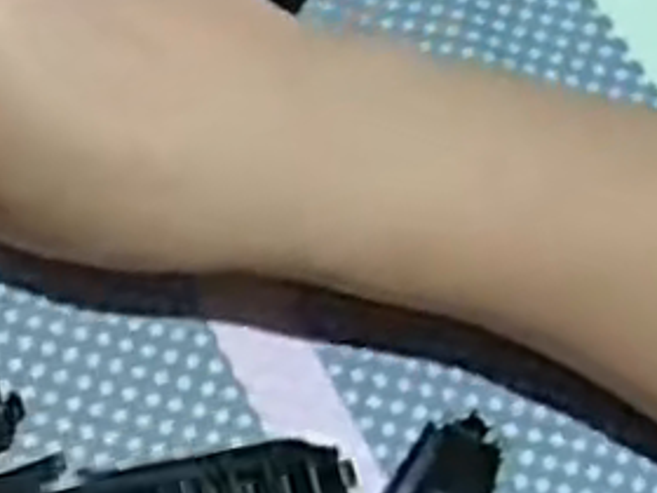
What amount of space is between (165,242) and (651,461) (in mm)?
123

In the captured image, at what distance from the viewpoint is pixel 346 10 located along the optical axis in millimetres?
365

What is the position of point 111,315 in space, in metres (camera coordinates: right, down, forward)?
(-0.048, 0.015, 0.326)

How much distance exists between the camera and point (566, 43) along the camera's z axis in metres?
0.371

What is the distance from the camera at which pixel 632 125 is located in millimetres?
304

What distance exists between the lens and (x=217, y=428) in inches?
12.71

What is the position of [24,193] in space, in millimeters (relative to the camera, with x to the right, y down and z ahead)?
(-57, -10, 278)

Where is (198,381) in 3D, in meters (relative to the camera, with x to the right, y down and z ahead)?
(-0.028, 0.029, 0.325)

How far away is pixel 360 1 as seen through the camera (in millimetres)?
366

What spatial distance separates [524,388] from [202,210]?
9.7 cm

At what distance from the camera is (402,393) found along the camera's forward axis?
1.094 ft

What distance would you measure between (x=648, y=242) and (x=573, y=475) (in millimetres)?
58

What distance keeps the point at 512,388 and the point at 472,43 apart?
8.5 centimetres

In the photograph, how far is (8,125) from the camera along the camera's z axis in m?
0.271

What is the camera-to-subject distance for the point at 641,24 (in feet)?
1.233

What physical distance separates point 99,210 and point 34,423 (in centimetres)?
6.2

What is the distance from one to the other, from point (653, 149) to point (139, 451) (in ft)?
0.402

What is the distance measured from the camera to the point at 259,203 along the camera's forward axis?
28.0cm
